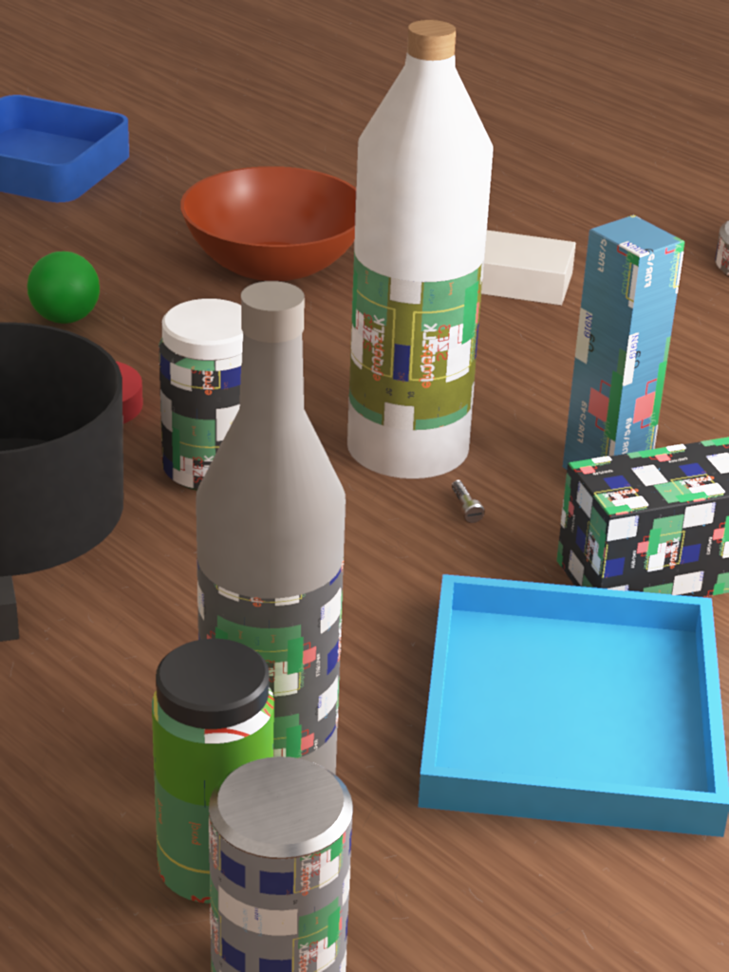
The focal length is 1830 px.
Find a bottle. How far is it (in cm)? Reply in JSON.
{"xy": [276, 532], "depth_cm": 89.9}
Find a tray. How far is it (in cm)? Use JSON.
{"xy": [575, 707], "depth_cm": 108.4}
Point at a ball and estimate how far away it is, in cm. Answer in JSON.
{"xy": [63, 287], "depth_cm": 142.1}
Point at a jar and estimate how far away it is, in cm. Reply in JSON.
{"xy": [203, 747], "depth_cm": 88.2}
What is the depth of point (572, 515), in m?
1.17
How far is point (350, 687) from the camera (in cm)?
109.7
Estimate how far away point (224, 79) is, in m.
1.91
